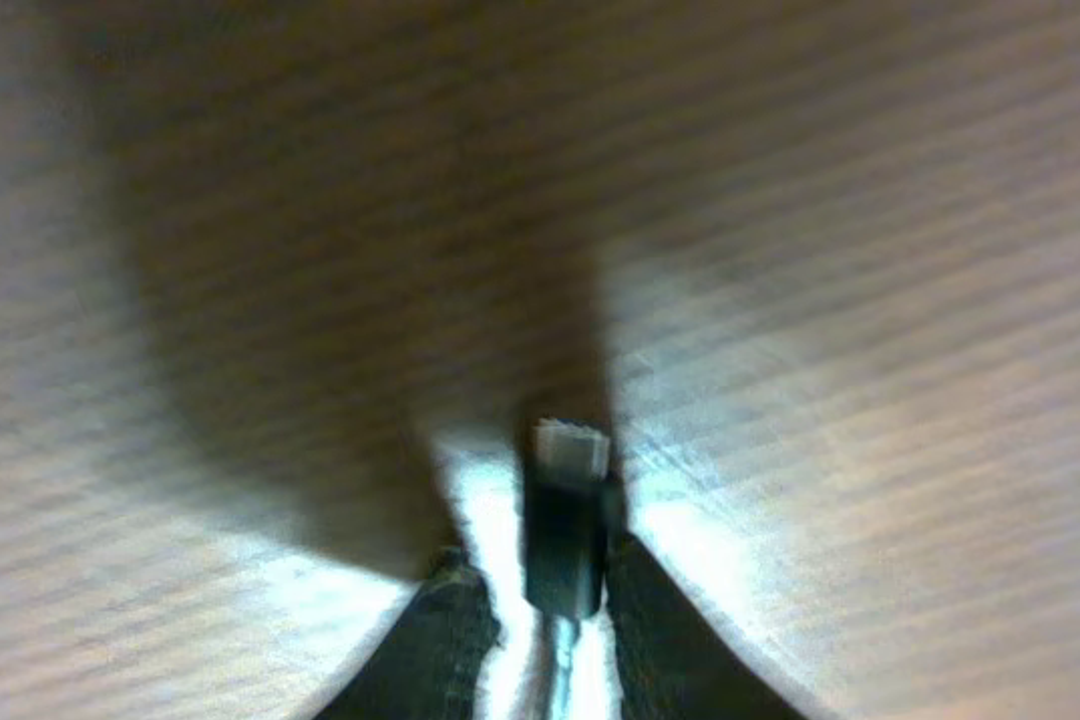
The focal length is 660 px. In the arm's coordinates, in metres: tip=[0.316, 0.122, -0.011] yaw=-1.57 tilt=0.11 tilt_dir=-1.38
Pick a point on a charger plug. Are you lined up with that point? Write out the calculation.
Charger plug: at (568, 499)
Spot straight below the gripper: (517, 598)
Offset right in the picture ≈ 0.007 m
Offset up in the picture ≈ 0.019 m
Picture right, in the arm's axes = (cos(yaw), sin(yaw)) = (cos(-1.57), sin(-1.57)) = (0.001, -1.000)
Picture up, in the arm's axes = (-sin(yaw), cos(yaw)) = (1.000, 0.001)
Move = offset right × picture right + offset up × picture up = 0.007 × (0.001, -1.000) + 0.019 × (1.000, 0.001) = (0.019, -0.007) m
Goal = tip + move = (0.316, 0.122) + (0.019, -0.007) = (0.335, 0.115) m
Length of the move = √(0.019² + (-0.007)²) = 0.02025 m
Lined up (within 0.02 m)? 0.02025 ≥ 0.02, so no
